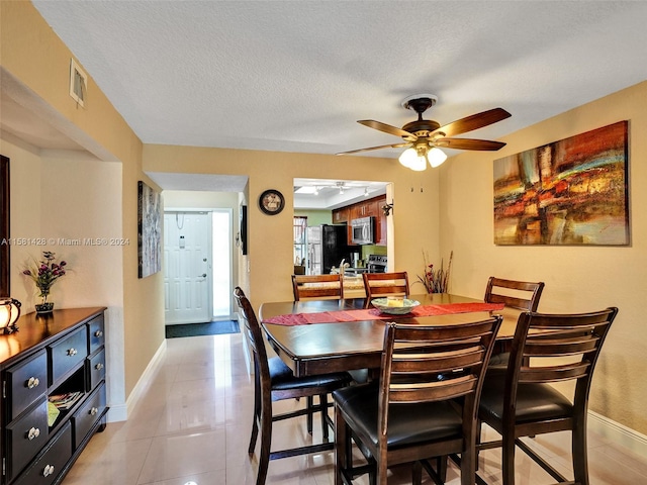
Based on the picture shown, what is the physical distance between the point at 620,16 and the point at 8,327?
3312 mm

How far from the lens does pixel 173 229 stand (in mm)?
5566

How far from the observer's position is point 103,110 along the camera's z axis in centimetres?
216

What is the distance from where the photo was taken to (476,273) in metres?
3.44

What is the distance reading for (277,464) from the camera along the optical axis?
204 centimetres

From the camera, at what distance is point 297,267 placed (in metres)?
4.86

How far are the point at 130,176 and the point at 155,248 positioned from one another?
0.98m

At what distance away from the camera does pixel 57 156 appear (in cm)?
236

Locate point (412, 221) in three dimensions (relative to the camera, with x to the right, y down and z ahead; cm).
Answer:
(105, -24, 390)

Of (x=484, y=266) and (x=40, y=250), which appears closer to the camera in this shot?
(x=40, y=250)

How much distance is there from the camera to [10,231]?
203cm

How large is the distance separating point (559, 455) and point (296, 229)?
6.18 meters

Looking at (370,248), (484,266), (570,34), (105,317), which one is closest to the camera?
(570,34)

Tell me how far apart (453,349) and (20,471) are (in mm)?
1929

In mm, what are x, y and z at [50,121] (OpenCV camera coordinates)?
(-1392, -615, 1696)

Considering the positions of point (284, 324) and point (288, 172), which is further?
point (288, 172)

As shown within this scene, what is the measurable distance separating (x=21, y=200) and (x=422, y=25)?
2.57 metres

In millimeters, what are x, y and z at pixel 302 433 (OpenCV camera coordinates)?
(-147, 1361, 2367)

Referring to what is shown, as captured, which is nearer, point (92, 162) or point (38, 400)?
point (38, 400)

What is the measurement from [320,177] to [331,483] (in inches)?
106

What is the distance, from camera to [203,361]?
379 cm

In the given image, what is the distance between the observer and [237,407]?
271 cm

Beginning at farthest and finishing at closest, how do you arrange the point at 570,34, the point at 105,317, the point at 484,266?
the point at 484,266 → the point at 105,317 → the point at 570,34
